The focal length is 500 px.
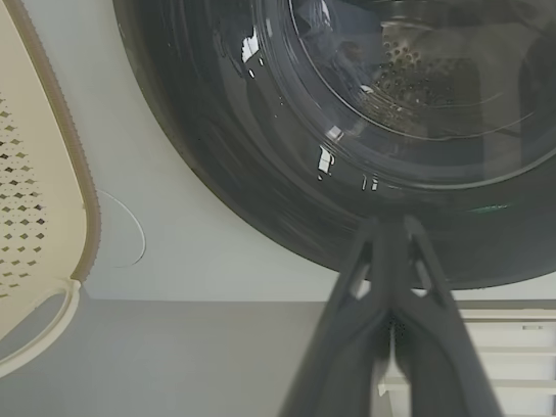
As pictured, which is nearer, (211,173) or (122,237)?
(211,173)

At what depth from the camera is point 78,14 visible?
464 millimetres

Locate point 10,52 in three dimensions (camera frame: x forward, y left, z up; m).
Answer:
(0.461, 0.214, 0.129)

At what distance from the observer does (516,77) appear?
0.377 meters

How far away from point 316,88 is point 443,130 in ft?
0.395

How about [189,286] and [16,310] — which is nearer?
[16,310]

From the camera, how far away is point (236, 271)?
58.3cm

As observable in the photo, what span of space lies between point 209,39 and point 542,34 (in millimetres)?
267

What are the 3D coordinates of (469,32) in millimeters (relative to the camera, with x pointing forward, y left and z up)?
(377, -155, 144)

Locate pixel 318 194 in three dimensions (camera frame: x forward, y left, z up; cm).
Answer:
(46.4, -3.9, 1.2)

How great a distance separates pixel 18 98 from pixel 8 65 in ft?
0.093

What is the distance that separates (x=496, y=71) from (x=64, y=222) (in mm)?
413

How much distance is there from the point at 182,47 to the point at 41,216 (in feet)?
0.722

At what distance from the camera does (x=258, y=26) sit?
415 millimetres

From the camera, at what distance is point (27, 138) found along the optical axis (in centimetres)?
49.9

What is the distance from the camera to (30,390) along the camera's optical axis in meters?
0.641

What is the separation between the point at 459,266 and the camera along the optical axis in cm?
44.2

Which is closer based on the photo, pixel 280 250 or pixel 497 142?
pixel 497 142

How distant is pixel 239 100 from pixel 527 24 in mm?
247

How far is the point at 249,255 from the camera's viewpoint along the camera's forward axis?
0.564 metres

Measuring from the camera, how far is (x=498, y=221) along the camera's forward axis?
420mm
